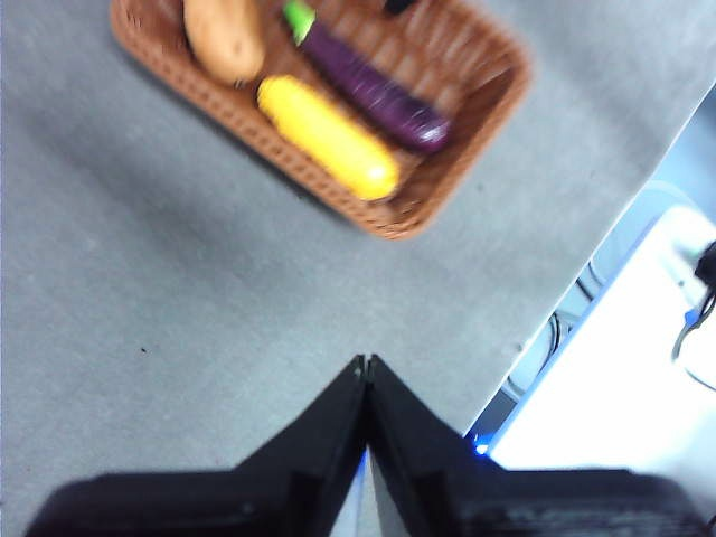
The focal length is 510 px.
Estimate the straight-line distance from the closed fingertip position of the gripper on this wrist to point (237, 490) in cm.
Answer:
8.0

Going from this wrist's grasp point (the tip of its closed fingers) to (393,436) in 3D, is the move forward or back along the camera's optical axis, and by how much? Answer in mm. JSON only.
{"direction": "back", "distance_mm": 45}

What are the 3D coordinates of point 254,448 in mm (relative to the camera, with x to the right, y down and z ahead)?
(-91, 146, 416)

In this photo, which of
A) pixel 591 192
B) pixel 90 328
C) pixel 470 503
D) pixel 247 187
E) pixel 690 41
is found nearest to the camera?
pixel 470 503

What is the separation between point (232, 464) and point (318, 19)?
0.42 metres

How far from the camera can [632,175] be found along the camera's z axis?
1.786ft

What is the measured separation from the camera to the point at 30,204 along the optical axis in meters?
0.45

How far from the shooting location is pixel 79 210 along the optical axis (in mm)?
456

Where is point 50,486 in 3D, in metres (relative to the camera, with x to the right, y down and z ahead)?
(-0.241, 0.166, 0.389)

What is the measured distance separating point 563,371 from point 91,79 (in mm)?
530

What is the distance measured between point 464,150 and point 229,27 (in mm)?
229

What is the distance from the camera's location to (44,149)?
46.9 centimetres

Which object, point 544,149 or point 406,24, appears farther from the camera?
point 544,149

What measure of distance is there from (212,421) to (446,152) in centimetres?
30.5

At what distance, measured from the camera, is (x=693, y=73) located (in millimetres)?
597

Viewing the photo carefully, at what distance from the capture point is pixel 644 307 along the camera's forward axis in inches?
19.65

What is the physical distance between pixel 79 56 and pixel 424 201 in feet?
1.22

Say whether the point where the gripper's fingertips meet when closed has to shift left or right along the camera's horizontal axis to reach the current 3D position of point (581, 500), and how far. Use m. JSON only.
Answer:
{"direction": "right", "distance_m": 0.022}

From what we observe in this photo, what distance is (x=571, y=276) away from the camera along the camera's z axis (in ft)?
1.64

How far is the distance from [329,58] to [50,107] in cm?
26.7

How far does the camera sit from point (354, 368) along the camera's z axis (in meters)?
0.12

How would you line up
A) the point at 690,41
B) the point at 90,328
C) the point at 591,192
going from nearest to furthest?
the point at 90,328, the point at 591,192, the point at 690,41

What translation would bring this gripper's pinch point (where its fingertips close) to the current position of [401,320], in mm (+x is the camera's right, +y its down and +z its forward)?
(32, 20, 332)

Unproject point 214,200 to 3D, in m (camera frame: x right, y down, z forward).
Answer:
(-0.142, -0.064, 0.474)

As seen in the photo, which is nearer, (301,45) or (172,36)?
(172,36)

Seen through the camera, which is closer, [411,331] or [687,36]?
[411,331]

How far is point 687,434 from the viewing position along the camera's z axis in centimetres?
47.1
